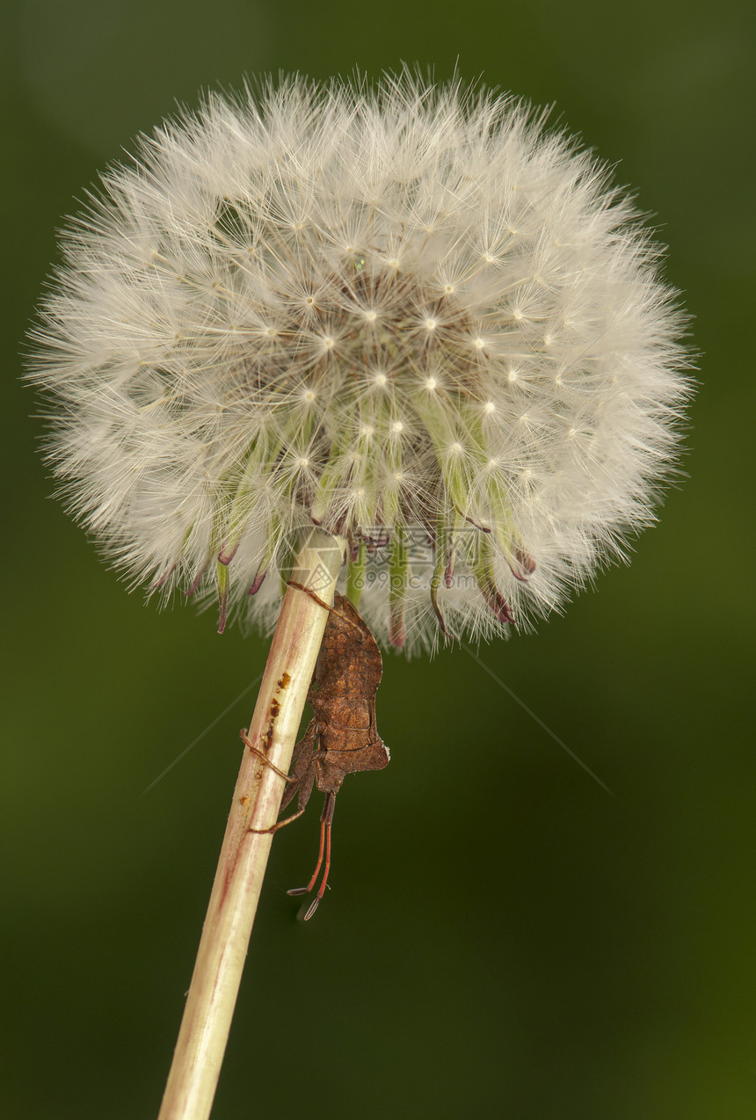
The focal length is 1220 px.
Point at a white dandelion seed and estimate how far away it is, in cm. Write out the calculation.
Position in the image: (348, 313)
Edge pixels: (44, 322), (689, 389)
Apparent size = √((689 - 44)² + (389 - 322)²) = 648 px
Physical size ≈ 4.5 cm
Distance = focal length × physical size / apparent size = 1220 × 4.5 / 648 = 8.5 cm
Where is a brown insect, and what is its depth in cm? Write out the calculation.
Position in the image: (336, 724)
Edge pixels: (306, 920), (352, 607)
Apparent size = √((352 - 306)² + (920 - 607)²) = 316 px
Physical size ≈ 2.1 cm
Distance = focal length × physical size / apparent size = 1220 × 2.1 / 316 = 8.1 cm
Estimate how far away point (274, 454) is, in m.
0.080
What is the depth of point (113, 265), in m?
0.088
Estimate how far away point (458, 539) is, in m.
0.080
